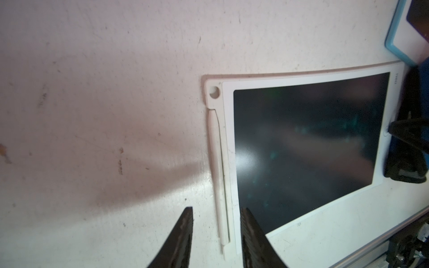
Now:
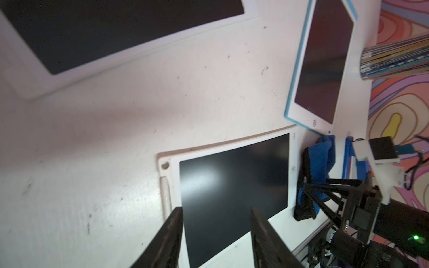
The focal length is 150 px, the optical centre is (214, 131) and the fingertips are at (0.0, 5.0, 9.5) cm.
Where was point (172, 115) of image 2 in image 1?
[224, 16]
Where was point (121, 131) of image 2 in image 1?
[155, 32]
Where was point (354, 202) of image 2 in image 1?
out of view
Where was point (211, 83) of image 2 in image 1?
out of view
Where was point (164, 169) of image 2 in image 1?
[213, 98]
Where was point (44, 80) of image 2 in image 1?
out of view
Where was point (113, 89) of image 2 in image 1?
out of view
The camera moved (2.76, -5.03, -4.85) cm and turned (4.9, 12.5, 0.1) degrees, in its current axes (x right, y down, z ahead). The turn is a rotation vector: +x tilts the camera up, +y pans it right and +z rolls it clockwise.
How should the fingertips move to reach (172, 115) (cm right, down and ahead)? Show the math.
Match in image 1: (224, 16)
Lens distortion: small
Corrected for the turn = (224, 16) rotated by (-4.9, -12.5, -0.1) degrees = (191, 34)
Parallax in y = 34 - 115 = -81 px
Pixels from centre = 34 - 131 = -97 px
Depth = (focal length × move down - pixels from centre × move ahead) / parallax = (150 × (-5.03) - (-97) × (-4.85)) / (-81) = (-754.5 - 470.45) / (-81) = -1224.95 / (-81) = 15.1 cm
Right of the camera = (x - centre x) × depth / focal length = (172 - 214) × 15.1 / 150 = -4.2 cm
Down from the camera = (y - centre y) × depth / focal length = (115 - 131) × 15.1 / 150 = -1.6 cm
Offset = (right, down, depth) - fingertips = (-4.2, -1.6, 15.1) - (0.0, 5.0, 9.5) = (-4.2, -6.6, 5.6) cm
Between the fingers? no
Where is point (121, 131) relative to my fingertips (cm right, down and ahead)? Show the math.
Match in image 1: (155, 32)
Lens distortion: small
Corrected for the turn = (155, 32) rotated by (-4.9, -12.5, -0.1) degrees = (117, 39)
Parallax in y = 39 - 131 = -92 px
Pixels from centre = 39 - 131 = -92 px
Depth = (focal length × move down - pixels from centre × move ahead) / parallax = (150 × (-5.03) - (-92) × (-4.85)) / (-92) = (-754.5 - 446.2) / (-92) = -1200.7 / (-92) = 13.1 cm
Right of the camera = (x - centre x) × depth / focal length = (121 - 214) × 13.1 / 150 = -8.1 cm
Down from the camera = (y - centre y) × depth / focal length = (131 - 131) × 13.1 / 150 = 0.0 cm
Offset = (right, down, depth) - fingertips = (-8.1, 0.0, 13.1) - (0.0, 5.0, 9.5) = (-8.1, -5.0, 3.6) cm
Between the fingers? no
